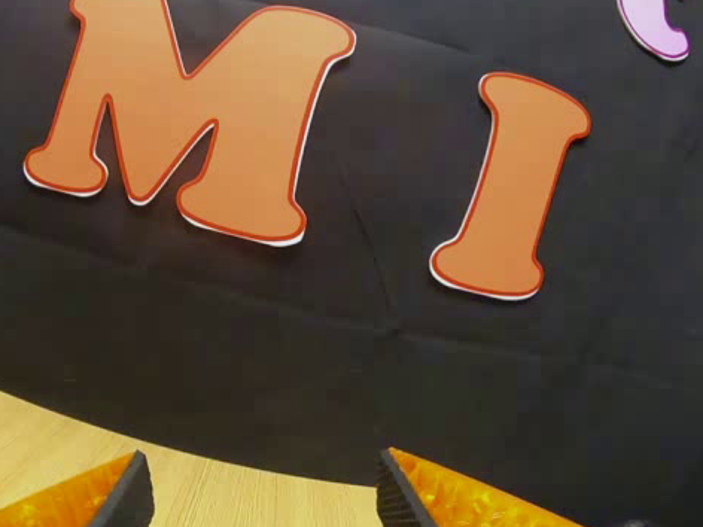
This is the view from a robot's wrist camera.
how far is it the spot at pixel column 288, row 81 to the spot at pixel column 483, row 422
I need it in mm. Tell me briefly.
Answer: approx 534 mm
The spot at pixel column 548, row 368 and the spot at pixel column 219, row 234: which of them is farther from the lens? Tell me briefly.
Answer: The spot at pixel column 548, row 368 is deeper.
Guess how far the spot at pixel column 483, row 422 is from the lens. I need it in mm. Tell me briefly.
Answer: I'd estimate 599 mm.
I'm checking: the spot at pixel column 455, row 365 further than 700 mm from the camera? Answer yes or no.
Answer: no
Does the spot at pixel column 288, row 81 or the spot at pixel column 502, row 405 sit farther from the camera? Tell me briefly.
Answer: The spot at pixel column 502, row 405 is further away.
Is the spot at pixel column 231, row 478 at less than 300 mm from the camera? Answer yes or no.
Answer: no
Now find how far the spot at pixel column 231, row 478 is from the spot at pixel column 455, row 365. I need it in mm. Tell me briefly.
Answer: ~340 mm
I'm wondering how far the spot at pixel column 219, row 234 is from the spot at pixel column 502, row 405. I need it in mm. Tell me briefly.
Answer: It comes to 437 mm.
